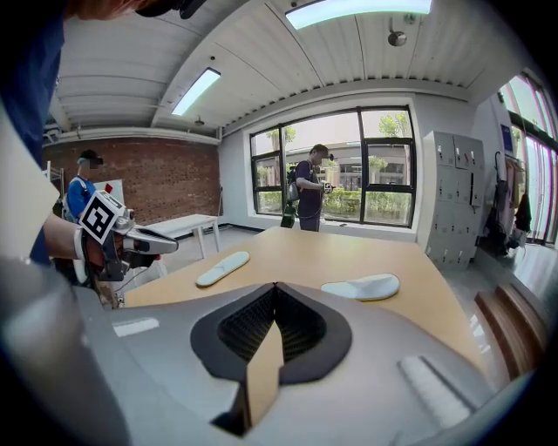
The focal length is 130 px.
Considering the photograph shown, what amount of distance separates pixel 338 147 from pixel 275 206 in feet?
6.268

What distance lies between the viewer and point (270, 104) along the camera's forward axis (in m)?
2.176

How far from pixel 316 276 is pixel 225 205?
12.325ft

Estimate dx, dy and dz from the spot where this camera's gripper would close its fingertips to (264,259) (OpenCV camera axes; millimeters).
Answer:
(-51, 128, 460)

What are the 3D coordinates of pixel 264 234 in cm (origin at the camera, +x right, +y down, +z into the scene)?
(-8.9, 11.0, 88.3)

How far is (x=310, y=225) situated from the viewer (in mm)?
1473

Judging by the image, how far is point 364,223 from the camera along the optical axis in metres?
2.167

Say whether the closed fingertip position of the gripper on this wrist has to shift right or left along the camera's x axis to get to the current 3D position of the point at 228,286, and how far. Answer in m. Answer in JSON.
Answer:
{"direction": "left", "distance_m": 0.156}

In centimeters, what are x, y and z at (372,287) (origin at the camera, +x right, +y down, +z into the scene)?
(27.1, 19.5, 29.9)

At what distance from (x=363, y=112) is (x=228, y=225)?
4190mm

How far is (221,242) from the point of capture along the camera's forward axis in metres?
2.584

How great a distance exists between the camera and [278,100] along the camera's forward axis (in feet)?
6.765

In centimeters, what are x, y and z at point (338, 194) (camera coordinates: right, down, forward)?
(118.7, -46.7, 238.2)

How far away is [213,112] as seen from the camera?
218.3cm

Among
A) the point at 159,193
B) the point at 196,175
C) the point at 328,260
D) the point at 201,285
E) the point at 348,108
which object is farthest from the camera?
the point at 196,175

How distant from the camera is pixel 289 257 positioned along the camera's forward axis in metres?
0.573

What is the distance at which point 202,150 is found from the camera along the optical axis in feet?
9.876

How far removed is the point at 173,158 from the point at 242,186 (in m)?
1.848

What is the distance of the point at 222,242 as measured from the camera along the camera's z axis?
2583mm

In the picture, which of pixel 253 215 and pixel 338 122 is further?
pixel 253 215

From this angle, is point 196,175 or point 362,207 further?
point 196,175

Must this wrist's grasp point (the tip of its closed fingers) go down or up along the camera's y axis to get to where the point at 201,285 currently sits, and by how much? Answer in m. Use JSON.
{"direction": "down", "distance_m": 0.170}

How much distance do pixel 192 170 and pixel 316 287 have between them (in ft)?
12.129

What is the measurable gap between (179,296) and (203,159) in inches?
146.58

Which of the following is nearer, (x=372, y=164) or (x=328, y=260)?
(x=328, y=260)

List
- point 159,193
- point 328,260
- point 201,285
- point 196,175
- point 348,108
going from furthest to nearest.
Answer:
point 196,175 > point 159,193 > point 348,108 > point 328,260 > point 201,285

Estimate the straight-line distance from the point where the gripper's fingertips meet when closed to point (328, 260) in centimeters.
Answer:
48.7
